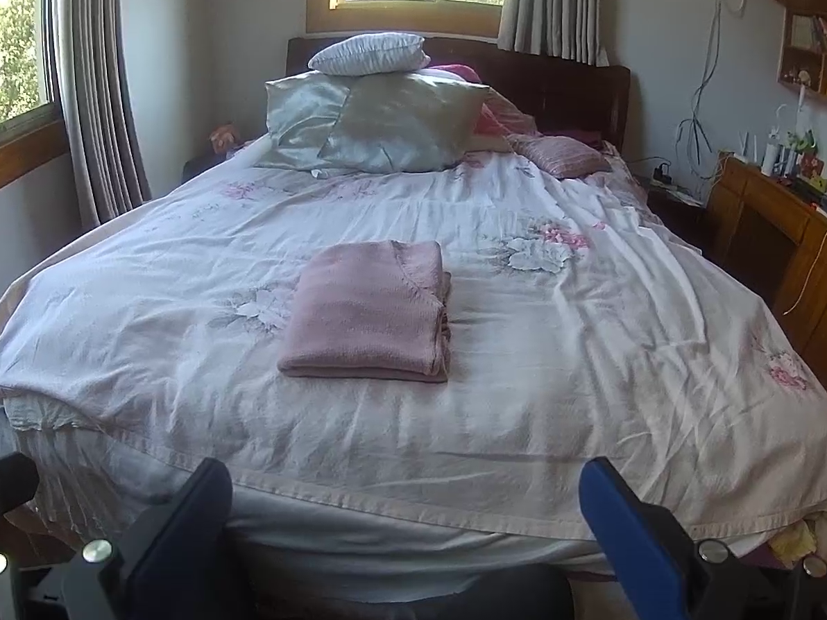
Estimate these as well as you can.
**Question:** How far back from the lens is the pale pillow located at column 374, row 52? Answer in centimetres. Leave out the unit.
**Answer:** 112.4

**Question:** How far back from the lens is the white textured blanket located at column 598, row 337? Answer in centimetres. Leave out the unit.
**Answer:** 60.0

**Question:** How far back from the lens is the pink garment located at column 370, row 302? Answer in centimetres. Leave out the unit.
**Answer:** 57.9

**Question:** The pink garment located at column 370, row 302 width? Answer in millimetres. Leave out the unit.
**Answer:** 213

